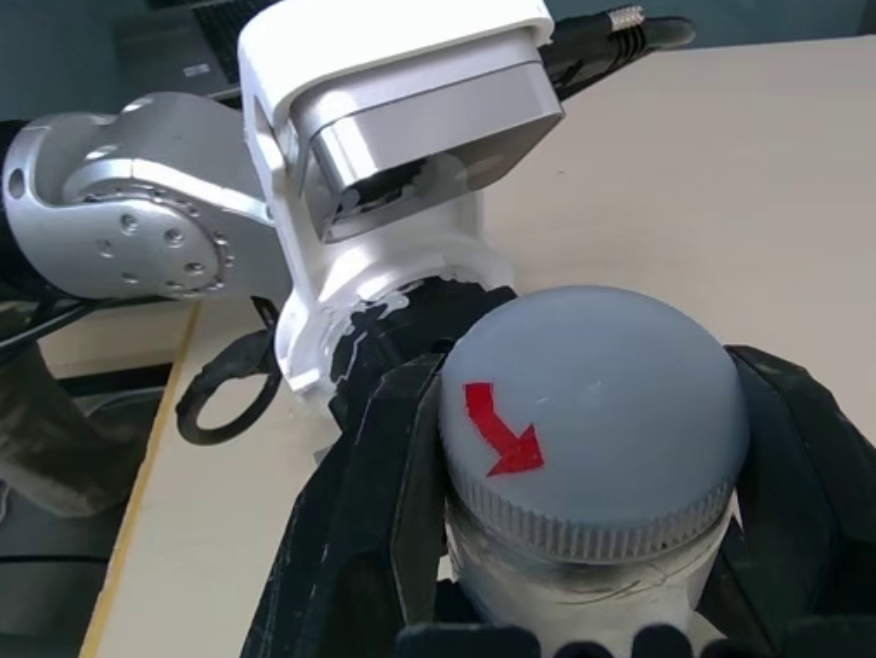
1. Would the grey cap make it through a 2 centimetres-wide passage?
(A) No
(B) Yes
(A)
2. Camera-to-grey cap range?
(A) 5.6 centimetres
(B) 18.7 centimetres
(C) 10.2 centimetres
(C)
